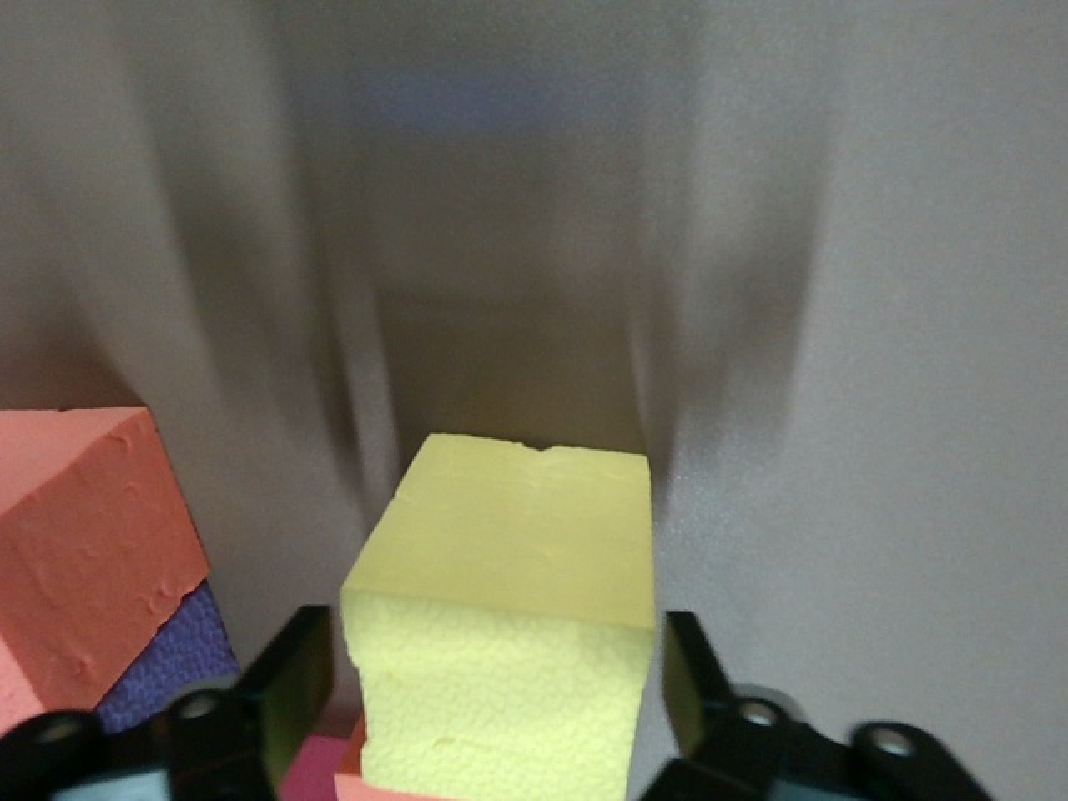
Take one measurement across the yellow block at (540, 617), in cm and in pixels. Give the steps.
Real span ≈ 5.7 cm
Edge pixels: (342, 617), (654, 617)
Apparent span = 654 - 342 = 312 px
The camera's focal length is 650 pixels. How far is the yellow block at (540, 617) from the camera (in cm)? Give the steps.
Depth = focal length * real span / apparent span = 650 * 5.7 / 312 = 11.9 cm
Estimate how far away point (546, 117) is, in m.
0.136
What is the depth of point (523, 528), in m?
0.137
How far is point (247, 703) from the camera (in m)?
0.116
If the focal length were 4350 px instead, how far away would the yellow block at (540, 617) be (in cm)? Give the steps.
Depth = focal length * real span / apparent span = 4350 * 5.7 / 312 = 79.5 cm
